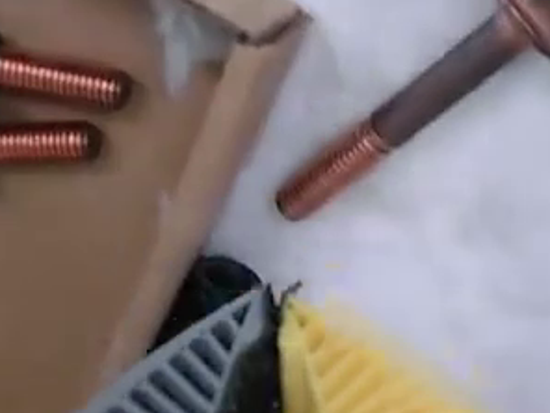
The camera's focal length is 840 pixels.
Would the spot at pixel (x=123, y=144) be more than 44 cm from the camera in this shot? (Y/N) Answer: N
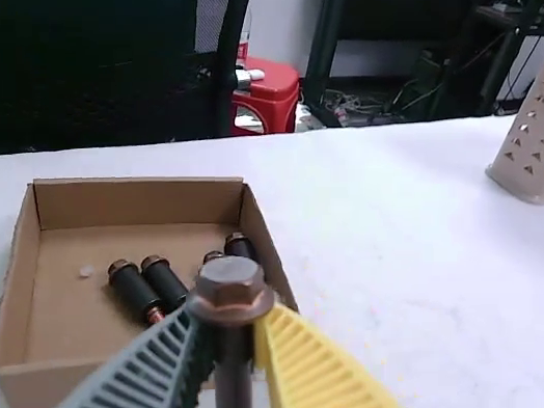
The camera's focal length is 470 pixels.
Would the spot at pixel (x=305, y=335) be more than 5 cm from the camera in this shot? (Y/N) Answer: Y
